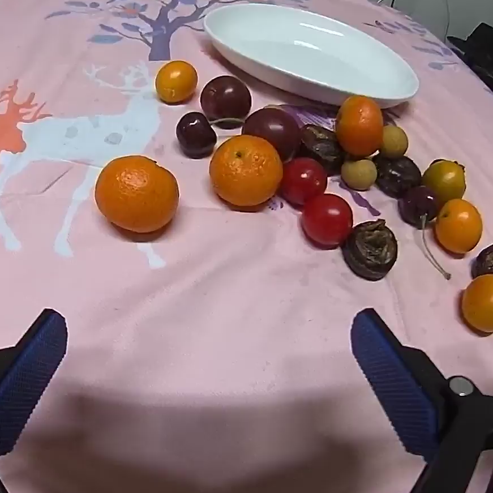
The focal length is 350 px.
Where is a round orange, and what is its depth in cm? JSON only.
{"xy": [135, 192], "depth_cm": 17.1}
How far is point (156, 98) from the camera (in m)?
0.287
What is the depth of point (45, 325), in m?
0.093
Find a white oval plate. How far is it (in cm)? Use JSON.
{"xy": [314, 56], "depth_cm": 38.6}
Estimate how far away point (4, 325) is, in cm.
14.6
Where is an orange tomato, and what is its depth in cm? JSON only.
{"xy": [459, 225], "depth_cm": 19.1}
